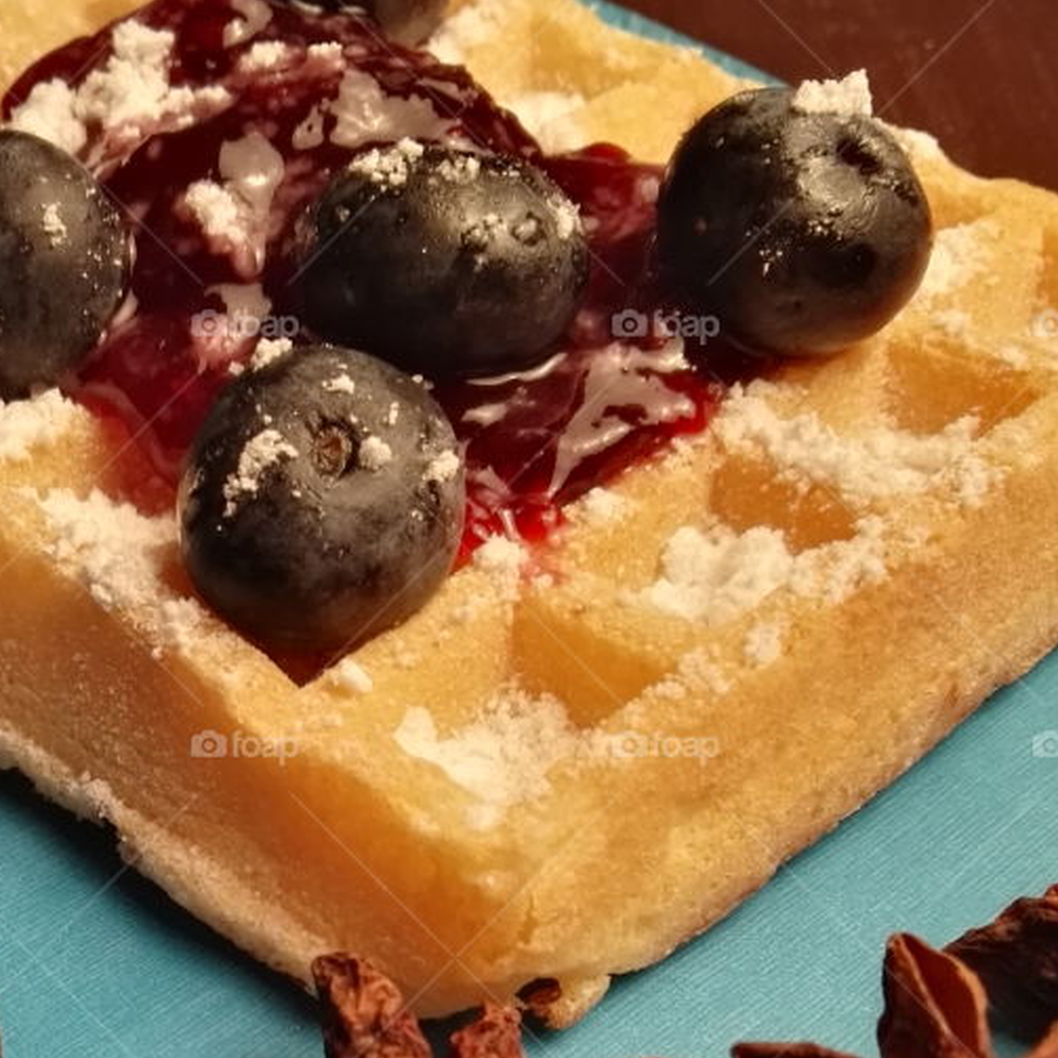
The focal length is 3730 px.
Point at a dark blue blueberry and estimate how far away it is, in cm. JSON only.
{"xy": [320, 501], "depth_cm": 17.8}
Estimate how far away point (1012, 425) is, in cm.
19.1
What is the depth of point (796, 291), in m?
0.19
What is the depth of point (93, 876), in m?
0.19
